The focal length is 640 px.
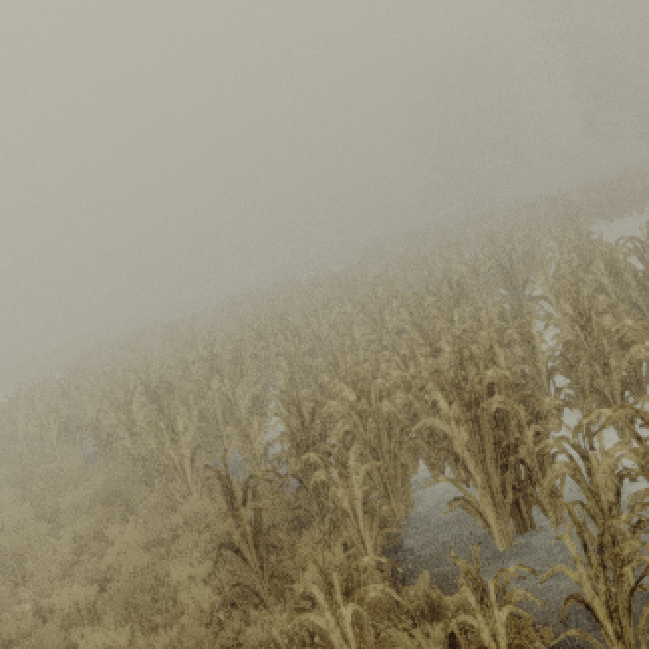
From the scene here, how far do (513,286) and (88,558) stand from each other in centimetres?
1139

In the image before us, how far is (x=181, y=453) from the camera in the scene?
386 inches

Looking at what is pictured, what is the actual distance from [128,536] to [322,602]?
487 cm

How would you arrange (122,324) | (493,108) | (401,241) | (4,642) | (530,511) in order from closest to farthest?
(530,511) < (4,642) < (401,241) < (493,108) < (122,324)

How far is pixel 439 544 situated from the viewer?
744 cm

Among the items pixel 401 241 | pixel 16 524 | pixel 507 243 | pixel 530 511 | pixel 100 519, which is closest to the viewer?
pixel 530 511

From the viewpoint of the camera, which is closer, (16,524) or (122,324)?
(16,524)

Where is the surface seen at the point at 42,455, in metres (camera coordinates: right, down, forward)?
(-7.08, 3.18, 15.98)

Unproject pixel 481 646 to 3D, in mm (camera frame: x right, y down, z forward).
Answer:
(1023, 2101, 4665)

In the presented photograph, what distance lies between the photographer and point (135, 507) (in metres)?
10.7

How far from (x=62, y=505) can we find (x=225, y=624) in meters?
6.39

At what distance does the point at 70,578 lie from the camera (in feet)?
28.8

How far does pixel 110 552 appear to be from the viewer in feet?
27.7

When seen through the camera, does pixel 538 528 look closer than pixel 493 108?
Yes

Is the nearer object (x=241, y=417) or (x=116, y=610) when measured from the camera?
(x=116, y=610)

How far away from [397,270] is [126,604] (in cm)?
1921

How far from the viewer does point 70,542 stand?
978 cm

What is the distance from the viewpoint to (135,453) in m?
12.2

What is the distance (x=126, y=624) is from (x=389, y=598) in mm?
3076

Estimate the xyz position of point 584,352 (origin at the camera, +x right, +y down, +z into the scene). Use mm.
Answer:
(3275, 287, 8454)

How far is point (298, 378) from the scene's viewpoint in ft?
38.0

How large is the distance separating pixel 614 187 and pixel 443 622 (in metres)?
26.5
